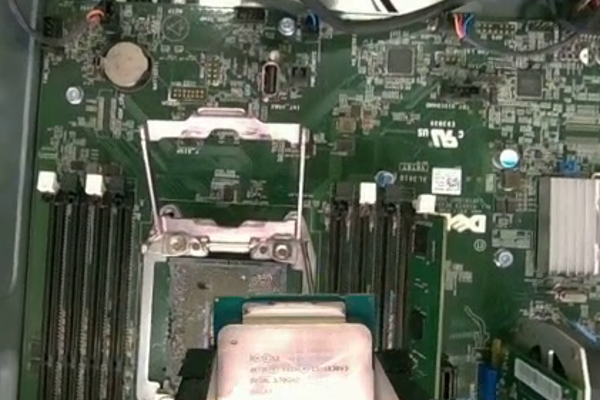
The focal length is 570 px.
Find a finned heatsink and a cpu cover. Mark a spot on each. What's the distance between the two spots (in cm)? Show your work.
Finned heatsink: pixel (595, 227), depth ≈ 23.5 cm
Cpu cover: pixel (225, 131), depth ≈ 24.8 cm
Offset in the image plane ≈ 16.1 cm
Depth offset = 24.8 - 23.5 = 1.3 cm
Total distance = sqrt(offset in the image plane^2 + depth offset^2) = sqrt(16.1^2 + 1.3^2) = 16.2 cm
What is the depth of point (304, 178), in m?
0.251
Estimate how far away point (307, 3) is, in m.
0.221
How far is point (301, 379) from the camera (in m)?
0.155
